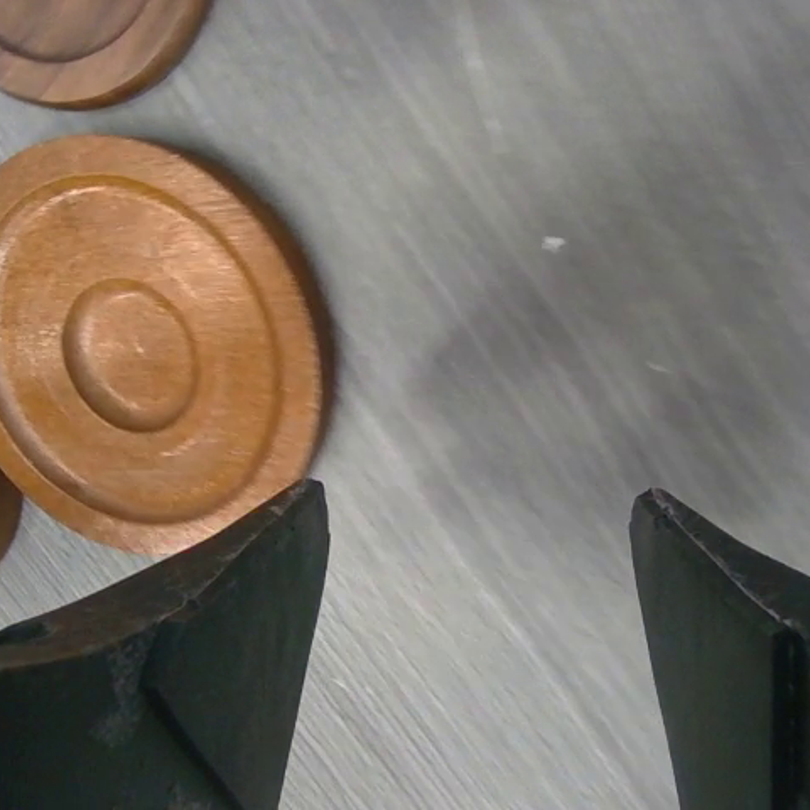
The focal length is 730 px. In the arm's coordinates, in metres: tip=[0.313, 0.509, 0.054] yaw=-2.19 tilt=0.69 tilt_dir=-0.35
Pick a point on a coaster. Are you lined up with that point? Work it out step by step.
Coaster: at (130, 333)
Where the gripper would land if it went straight down: (508, 460)
Offset right in the picture ≈ -0.099 m
Offset up in the picture ≈ 0.031 m
Picture right, in the arm's axes = (cos(yaw), sin(yaw)) = (cos(-2.19), sin(-2.19)) = (-0.580, -0.814)
Picture up, in the arm's axes = (-sin(yaw), cos(yaw)) = (0.814, -0.580)
Move = offset right × picture right + offset up × picture up = -0.099 × (-0.580, -0.814) + 0.031 × (0.814, -0.580) = (0.083, 0.063) m
Goal = tip + move = (0.313, 0.509) + (0.083, 0.063) = (0.396, 0.572) m
Length of the move = √(0.083² + 0.063²) = 0.104 m
Lined up (within 0.02 m)? 0.104 ≥ 0.02, so no
